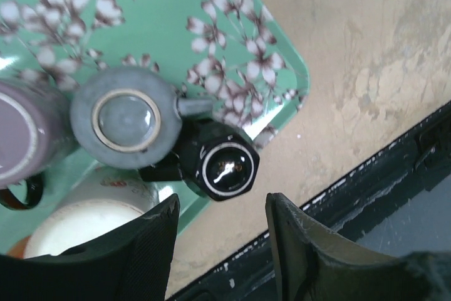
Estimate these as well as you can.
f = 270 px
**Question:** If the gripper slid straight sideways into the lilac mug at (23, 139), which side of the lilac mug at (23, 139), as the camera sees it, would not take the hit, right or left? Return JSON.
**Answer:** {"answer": "left"}

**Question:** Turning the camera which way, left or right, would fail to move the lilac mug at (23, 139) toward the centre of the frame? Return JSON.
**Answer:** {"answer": "right"}

